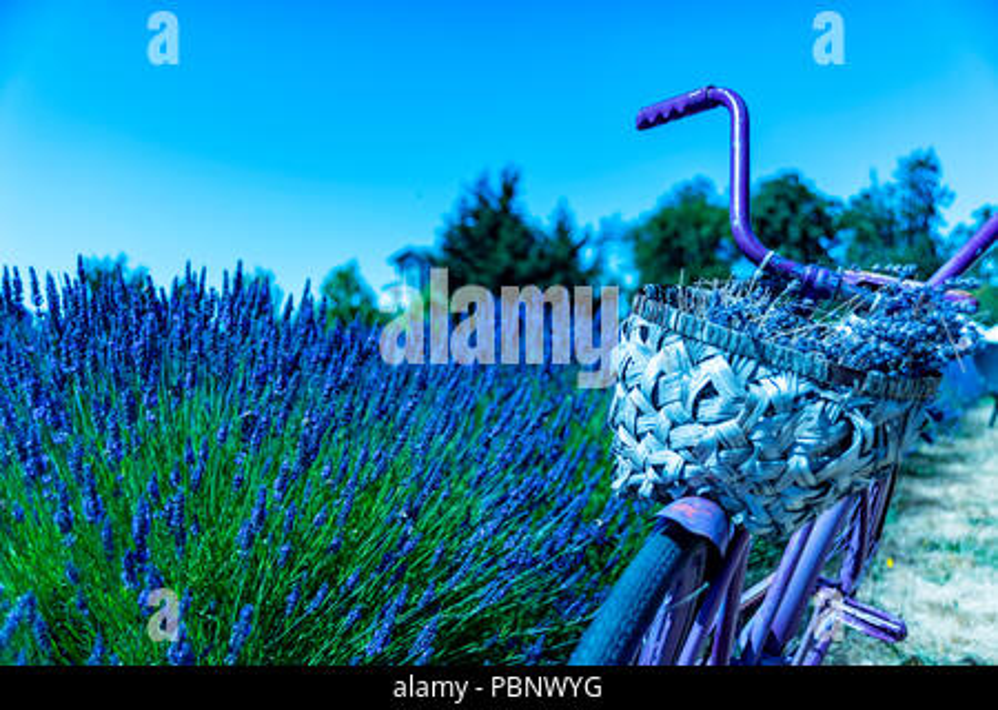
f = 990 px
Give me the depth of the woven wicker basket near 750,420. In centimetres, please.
117.1 cm
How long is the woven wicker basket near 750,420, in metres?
0.355 m
